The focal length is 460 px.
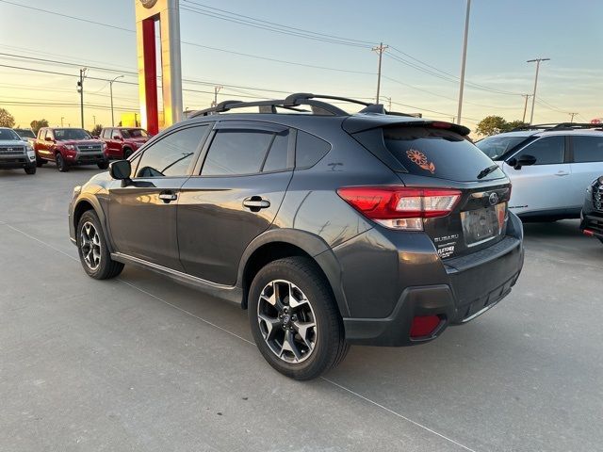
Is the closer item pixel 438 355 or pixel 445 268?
pixel 445 268

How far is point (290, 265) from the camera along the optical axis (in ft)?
9.29

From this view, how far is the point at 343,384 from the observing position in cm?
292

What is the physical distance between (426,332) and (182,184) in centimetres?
218

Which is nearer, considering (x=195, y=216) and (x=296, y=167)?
(x=296, y=167)

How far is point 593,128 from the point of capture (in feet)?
26.0

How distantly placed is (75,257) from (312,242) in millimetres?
4251

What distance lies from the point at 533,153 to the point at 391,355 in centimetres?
545

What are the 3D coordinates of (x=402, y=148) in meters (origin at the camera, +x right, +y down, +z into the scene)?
(0.60, -0.46, 2.74)

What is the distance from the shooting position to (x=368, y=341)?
2.62 m

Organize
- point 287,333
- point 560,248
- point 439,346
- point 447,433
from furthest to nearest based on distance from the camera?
point 560,248
point 439,346
point 287,333
point 447,433

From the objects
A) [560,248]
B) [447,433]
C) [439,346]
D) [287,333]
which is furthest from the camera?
[560,248]

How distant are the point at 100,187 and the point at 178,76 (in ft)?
78.2

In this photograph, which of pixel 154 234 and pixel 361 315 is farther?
pixel 154 234

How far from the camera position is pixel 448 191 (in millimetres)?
2611

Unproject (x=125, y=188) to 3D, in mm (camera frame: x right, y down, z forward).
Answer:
(-1614, -342, 4254)

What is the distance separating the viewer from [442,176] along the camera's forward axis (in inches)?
106

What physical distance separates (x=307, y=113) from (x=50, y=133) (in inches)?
783

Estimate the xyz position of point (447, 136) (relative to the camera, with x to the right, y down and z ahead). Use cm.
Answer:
(100, -62, 317)

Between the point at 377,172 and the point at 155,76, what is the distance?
96.6ft

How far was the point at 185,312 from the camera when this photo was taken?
404cm

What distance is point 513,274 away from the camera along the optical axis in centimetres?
320

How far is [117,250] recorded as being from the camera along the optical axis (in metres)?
4.52
